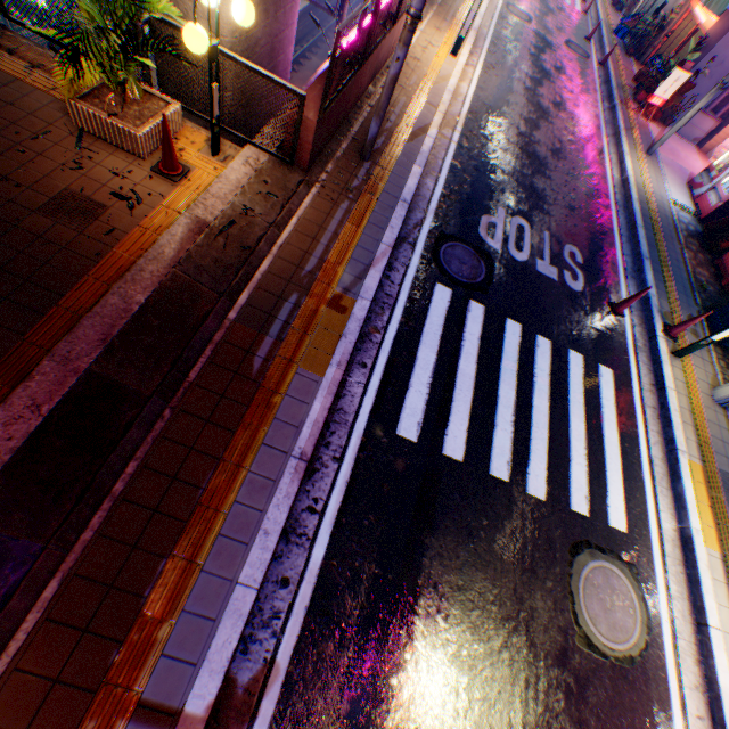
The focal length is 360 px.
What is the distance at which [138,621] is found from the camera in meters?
3.30

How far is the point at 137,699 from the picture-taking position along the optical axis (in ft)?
10.1

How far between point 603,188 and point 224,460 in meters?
13.1

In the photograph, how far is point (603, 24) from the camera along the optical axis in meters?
20.4

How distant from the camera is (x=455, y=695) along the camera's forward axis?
159 inches

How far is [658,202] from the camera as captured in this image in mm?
11594

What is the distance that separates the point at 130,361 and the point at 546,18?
2463 cm

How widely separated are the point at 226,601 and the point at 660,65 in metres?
24.5

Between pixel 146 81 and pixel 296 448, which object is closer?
pixel 296 448

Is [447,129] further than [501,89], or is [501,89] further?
[501,89]

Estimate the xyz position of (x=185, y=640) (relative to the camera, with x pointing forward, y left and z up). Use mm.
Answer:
(3354, 1651, -2541)

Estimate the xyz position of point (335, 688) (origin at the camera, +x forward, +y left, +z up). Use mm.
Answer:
(3719, 296, -3306)

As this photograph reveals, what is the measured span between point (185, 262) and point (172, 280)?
0.34m

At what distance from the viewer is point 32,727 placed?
2842 millimetres

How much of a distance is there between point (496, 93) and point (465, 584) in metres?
13.9

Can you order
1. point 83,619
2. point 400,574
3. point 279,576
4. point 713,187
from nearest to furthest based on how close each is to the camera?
point 83,619, point 279,576, point 400,574, point 713,187

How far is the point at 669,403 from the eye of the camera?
23.6 ft

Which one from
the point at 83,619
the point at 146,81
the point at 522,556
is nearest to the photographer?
the point at 83,619

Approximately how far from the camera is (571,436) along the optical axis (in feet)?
20.6

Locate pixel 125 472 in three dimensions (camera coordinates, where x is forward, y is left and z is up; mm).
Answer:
(3785, 2478, -1118)

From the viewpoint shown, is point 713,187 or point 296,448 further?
point 713,187

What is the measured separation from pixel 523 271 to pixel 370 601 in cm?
695

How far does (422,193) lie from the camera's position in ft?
26.3
